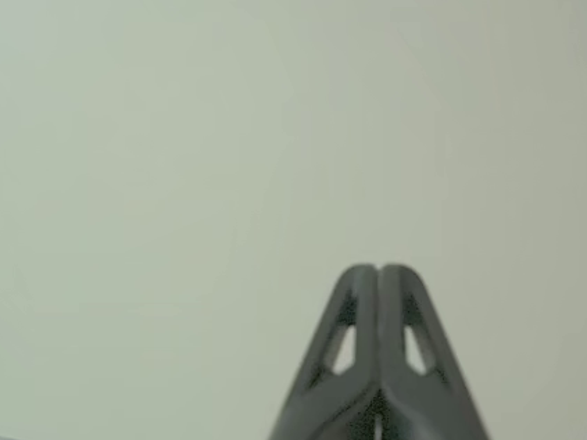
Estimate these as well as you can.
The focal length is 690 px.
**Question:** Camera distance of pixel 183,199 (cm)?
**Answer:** about 80.1 centimetres

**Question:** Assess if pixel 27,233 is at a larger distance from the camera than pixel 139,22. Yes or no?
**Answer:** yes

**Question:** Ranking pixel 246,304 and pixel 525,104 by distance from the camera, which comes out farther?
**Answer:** pixel 246,304

